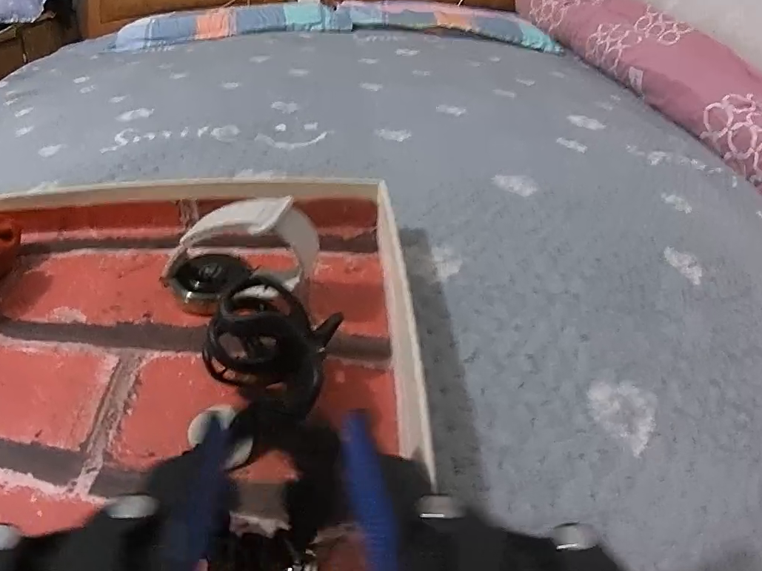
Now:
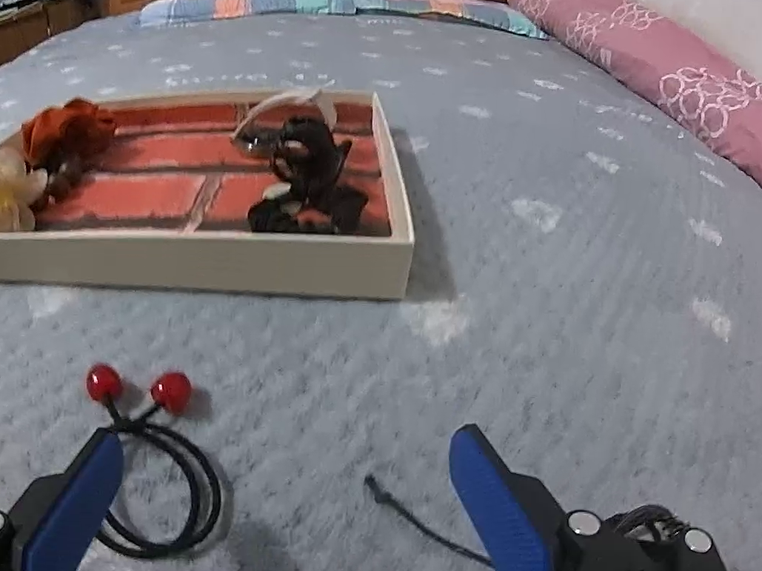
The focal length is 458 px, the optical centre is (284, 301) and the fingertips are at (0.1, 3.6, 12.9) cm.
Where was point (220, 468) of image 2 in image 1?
out of view
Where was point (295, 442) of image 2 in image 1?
out of view
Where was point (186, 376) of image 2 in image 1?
out of view
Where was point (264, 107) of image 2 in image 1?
[212, 233]
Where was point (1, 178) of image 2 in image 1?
out of view
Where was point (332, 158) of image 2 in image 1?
[307, 356]
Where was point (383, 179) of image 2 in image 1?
[393, 367]
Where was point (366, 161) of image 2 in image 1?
[368, 314]
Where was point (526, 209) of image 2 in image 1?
[610, 408]
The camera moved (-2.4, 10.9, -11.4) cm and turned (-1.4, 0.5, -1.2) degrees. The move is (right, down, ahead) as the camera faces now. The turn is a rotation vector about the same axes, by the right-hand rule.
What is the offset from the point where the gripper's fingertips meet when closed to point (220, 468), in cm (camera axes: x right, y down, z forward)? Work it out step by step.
In image 1: out of view, so can't triangulate
Estimated depth ≈ 15.5 cm
Right of the camera ≈ -2.3 cm
Down from the camera ≈ 6.0 cm
From the fingertips = (right, down, depth) - fingertips = (-2.3, 6.0, 15.5) - (0.1, 3.6, 12.9) = (-2.4, 2.4, 2.6) cm
Would the fingertips close on that exact spot? no
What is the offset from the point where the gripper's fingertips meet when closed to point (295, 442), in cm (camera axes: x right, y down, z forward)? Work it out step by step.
In image 1: out of view, so can't triangulate
Estimated depth ≈ 16.2 cm
Right of the camera ≈ 0.4 cm
Down from the camera ≈ 5.2 cm
From the fingertips = (right, down, depth) - fingertips = (0.4, 5.2, 16.2) - (0.1, 3.6, 12.9) = (0.3, 1.6, 3.3) cm
Would the fingertips close on that exact spot? no
